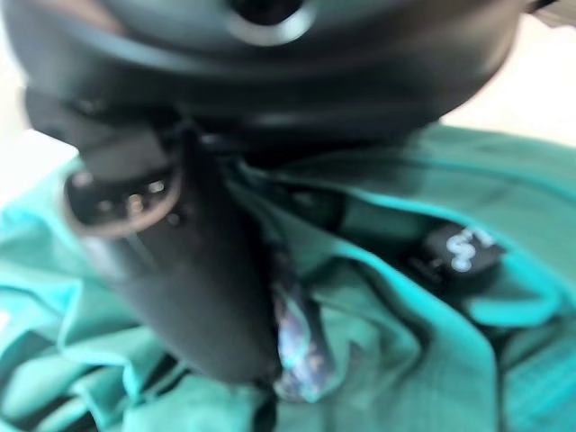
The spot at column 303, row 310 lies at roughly 7.7 cm from the camera.
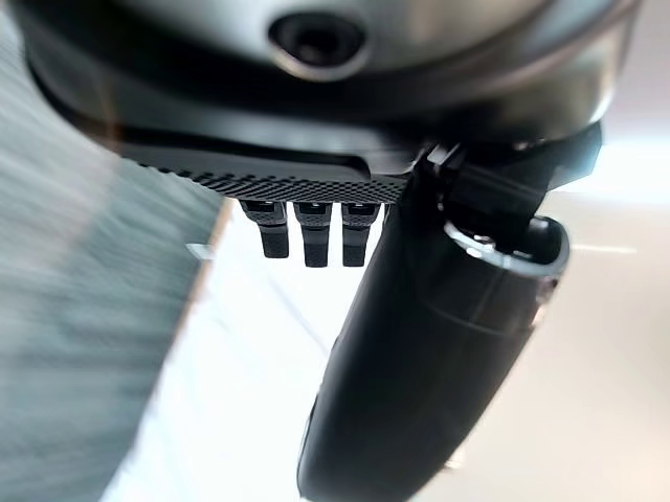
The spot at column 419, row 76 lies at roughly 4.7 cm from the camera.
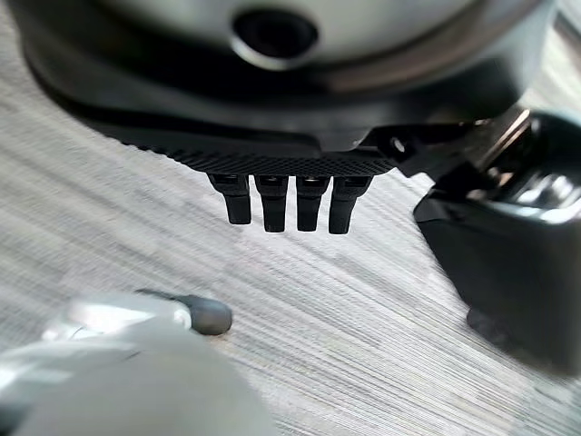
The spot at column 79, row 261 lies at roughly 49.0 cm from the camera.
